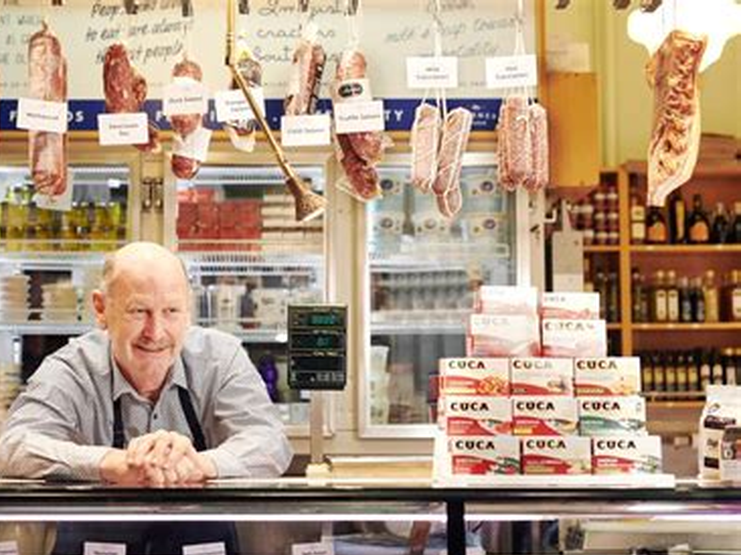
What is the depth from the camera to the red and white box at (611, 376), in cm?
270.1
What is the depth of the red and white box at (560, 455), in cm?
265.2
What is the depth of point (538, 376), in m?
2.705
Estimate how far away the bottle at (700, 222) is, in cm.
756.6
